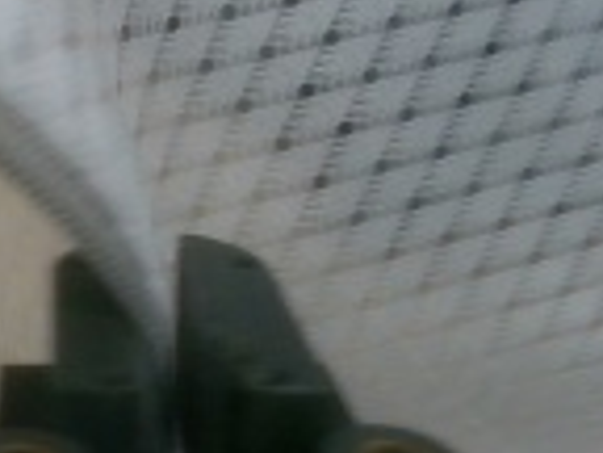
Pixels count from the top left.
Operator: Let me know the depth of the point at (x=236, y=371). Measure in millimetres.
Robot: 78 millimetres
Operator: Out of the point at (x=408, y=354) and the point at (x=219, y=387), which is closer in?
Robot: the point at (x=219, y=387)
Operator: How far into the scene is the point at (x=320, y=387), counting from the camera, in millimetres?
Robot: 77 millimetres
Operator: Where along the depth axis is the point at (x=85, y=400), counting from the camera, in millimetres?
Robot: 75 millimetres
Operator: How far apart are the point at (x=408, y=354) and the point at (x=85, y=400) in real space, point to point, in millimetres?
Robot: 94 millimetres
